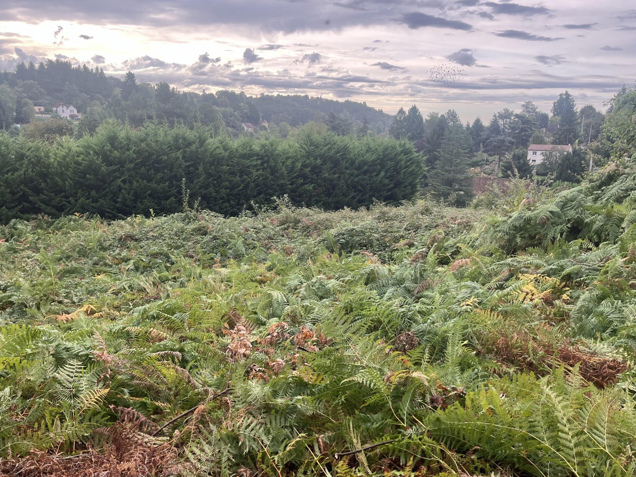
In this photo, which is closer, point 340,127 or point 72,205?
point 72,205

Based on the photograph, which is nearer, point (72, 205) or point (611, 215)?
point (611, 215)

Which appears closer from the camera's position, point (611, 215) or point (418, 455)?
point (418, 455)

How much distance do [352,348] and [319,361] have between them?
0.72ft

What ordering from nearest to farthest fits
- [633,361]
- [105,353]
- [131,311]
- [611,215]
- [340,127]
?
[105,353], [633,361], [131,311], [611,215], [340,127]

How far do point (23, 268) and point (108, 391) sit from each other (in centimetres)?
738

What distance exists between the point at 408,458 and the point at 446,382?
59 centimetres

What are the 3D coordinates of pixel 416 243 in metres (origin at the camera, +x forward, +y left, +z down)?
(8.33, -1.81, 0.10)

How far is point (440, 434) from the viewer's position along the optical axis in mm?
1653

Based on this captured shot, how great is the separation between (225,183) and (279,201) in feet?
15.8

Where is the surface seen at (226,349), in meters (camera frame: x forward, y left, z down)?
(2.70, 0.55, 0.66)

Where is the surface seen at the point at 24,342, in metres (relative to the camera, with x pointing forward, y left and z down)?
(2.24, 1.46, 0.52)

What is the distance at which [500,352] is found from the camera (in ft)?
9.79

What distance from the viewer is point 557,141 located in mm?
64369

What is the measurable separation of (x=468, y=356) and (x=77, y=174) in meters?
18.5

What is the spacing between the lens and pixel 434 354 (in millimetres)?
2782

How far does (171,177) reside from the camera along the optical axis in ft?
66.2

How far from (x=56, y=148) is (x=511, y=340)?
63.1 ft

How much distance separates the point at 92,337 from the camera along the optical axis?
2.72m

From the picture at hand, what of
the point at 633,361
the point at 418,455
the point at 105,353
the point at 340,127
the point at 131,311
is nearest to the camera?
the point at 418,455

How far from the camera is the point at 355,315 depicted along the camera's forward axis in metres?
3.38

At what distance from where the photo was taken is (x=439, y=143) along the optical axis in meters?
56.5

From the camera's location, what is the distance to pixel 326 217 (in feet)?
43.1
